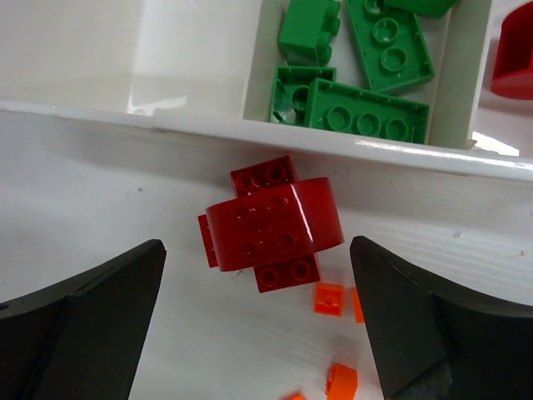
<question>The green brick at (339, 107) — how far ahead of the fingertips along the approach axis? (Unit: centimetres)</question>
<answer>5.5 centimetres</answer>
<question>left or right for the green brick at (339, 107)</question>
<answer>right</answer>
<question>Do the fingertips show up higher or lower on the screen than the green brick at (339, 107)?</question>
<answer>lower</answer>
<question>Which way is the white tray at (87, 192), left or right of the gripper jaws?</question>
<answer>left</answer>
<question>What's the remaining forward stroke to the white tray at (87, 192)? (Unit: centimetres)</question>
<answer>7.3 centimetres</answer>
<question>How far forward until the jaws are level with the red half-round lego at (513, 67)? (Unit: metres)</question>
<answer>0.056 metres</answer>
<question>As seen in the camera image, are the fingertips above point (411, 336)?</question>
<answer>yes</answer>
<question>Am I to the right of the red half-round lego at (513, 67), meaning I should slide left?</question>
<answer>no</answer>
